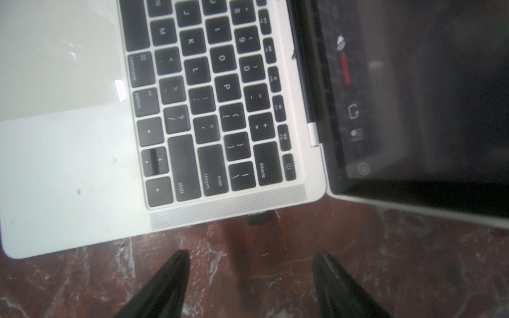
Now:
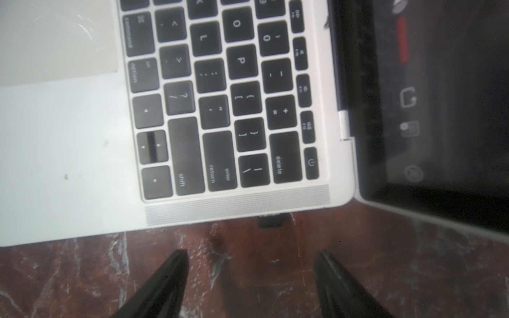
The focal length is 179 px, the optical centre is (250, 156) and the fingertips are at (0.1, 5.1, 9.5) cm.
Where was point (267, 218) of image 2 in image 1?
[255, 216]
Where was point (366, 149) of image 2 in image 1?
[335, 153]
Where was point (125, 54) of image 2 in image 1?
[130, 86]
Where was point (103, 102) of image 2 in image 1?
[111, 126]
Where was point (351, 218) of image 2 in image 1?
[327, 211]
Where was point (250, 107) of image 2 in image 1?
[236, 124]
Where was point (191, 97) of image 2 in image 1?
[186, 118]
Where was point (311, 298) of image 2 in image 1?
[298, 286]
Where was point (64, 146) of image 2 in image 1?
[76, 165]
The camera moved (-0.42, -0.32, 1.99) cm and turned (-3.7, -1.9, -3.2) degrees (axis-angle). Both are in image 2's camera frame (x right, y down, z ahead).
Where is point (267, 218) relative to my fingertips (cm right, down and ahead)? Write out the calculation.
Same point in image 1: (255, 216)
Lens distortion: small
Corrected for the turn = (255, 216) rotated by (3.7, 1.9, 3.2) degrees = (258, 204)
Disparity in y = 204 - 218 = -14 px
Pixels from centre = 204 - 156 = 48 px
Depth = (focal length * move down - pixels from centre * move ahead) / disparity = (179 * (-0.32) - 48 * 1.99) / (-14) = (-57.28 - 95.52) / (-14) = -152.8 / (-14) = 10.9 cm
Right of the camera: about 1.0 cm
Down from the camera: about 3.5 cm
From the fingertips = (right, down, depth) - fingertips = (1.0, 3.5, 10.9) - (0.1, 5.1, 9.5) = (0.9, -1.6, 1.4) cm
Would the fingertips close on that exact spot? no
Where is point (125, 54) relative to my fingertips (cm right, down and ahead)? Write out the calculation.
Same point in image 1: (130, 86)
Lens distortion: small
Corrected for the turn = (130, 86) rotated by (3.7, 1.9, 3.2) degrees = (140, 67)
Disparity in x = 140 - 125 = 15 px
Pixels from centre = 140 - 250 = -110 px
Depth = (focal length * move right - pixels from centre * move ahead) / disparity = (179 * (-0.42) - (-110) * 1.99) / 15 = (-75.18 - (-218.9)) / 15 = 143.72 / 15 = 9.6 cm
Right of the camera: about -6.7 cm
Down from the camera: about -5.1 cm
From the fingertips = (right, down, depth) - fingertips = (-6.7, -5.1, 9.6) - (0.1, 5.1, 9.5) = (-6.8, -10.2, 0.1) cm
Would the fingertips close on that exact spot? no
